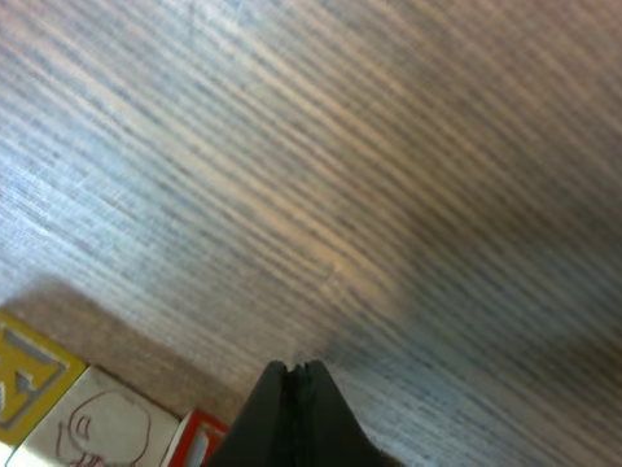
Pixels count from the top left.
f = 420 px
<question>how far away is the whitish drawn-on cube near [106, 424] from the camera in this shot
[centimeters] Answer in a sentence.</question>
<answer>The camera sees the whitish drawn-on cube near [106, 424] at a depth of 10.5 centimeters.</answer>
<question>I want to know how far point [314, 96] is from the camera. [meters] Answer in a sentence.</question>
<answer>Measured from the camera, point [314, 96] is 0.087 meters away.</answer>
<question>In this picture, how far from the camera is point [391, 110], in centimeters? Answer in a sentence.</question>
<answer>From the lens, point [391, 110] is about 8.7 centimeters away.</answer>
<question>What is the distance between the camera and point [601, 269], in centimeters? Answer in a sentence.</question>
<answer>The depth of point [601, 269] is 9.5 centimeters.</answer>
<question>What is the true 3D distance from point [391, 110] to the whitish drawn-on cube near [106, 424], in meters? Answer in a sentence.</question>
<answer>The distance of point [391, 110] from the whitish drawn-on cube near [106, 424] is about 0.103 meters.</answer>
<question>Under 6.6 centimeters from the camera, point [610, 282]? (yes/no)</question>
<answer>No.</answer>
